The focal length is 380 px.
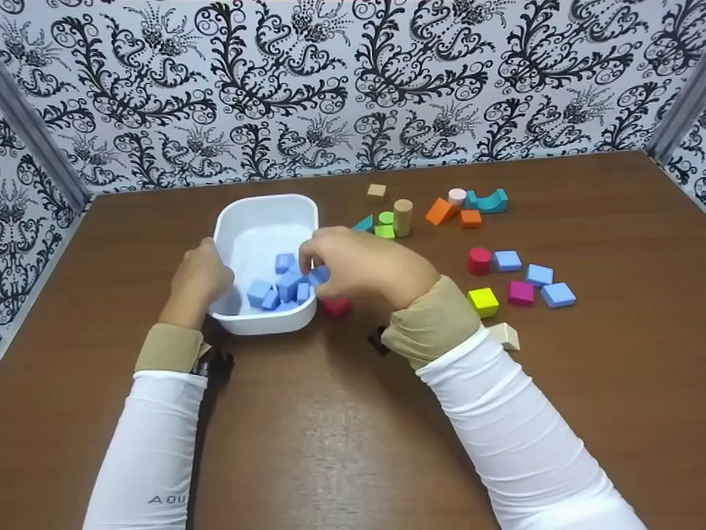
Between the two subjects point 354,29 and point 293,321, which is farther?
point 354,29

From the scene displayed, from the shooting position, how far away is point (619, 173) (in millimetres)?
775

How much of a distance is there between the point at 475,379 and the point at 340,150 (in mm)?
546

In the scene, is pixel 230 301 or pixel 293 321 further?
pixel 230 301

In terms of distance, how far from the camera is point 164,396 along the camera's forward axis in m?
0.39

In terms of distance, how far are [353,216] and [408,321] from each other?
0.41m

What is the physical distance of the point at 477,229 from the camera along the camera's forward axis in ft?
2.20

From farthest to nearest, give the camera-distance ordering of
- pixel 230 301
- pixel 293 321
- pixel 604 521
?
pixel 230 301 → pixel 293 321 → pixel 604 521

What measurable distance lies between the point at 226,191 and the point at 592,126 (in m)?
0.74

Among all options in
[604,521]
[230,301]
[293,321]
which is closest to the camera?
[604,521]

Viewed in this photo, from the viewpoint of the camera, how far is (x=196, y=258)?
0.51m

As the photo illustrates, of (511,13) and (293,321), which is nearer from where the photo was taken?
(293,321)

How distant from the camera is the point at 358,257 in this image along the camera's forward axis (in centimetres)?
40.0

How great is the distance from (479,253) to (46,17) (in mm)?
754

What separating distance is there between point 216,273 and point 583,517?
44.7 centimetres

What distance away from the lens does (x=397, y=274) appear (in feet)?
1.24

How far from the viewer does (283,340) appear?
53.4 cm

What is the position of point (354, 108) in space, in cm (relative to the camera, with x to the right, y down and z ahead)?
(0.2, -28.2, 69.7)

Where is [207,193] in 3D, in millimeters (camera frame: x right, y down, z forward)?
(-319, -155, 813)

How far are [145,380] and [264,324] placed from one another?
158 mm

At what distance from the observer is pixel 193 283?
1.553ft

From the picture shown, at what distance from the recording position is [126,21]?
0.55 meters

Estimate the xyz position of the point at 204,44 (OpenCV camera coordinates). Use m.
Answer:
(-0.236, -0.348, 0.586)
